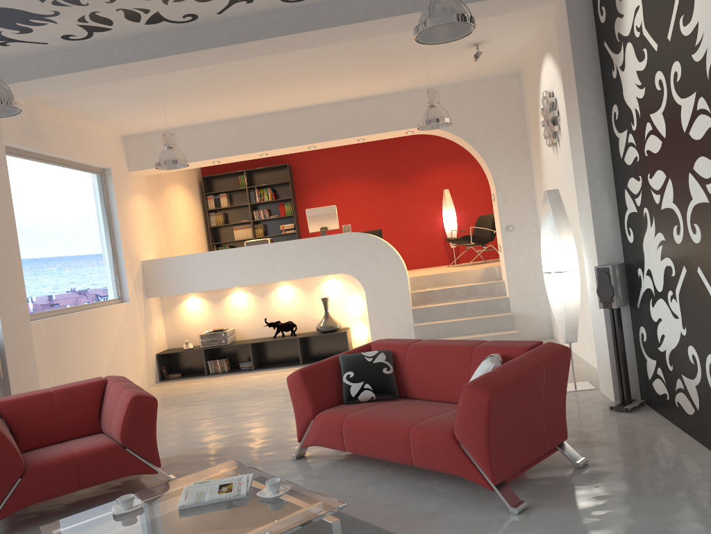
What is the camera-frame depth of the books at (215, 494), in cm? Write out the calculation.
Opposite edges: (180, 497), (251, 483)
Real span across the line of sight ≈ 38.0 cm
Span in the image = sqrt((251 - 180)^2 + (497 - 483)^2) = 72 px
Focal length ≈ 620 px
Distance = focal length * real span / span in the image = 620 * 38.0 / 72 = 327.2 cm
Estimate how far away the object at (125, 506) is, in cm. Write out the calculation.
Opposite edges: (112, 513), (142, 501)
Real span across the line of sight ≈ 17.0 cm
Span in the image = sqrt((142 - 112)^2 + (513 - 501)^2) = 32 px
Distance = focal length * real span / span in the image = 620 * 17.0 / 32 = 329.4 cm
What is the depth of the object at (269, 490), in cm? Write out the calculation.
Opposite edges: (258, 491), (287, 491)
Real span across the line of sight ≈ 15.1 cm
Span in the image = 287 - 258 = 29 px
Distance = focal length * real span / span in the image = 620 * 15.1 / 29 = 322.8 cm
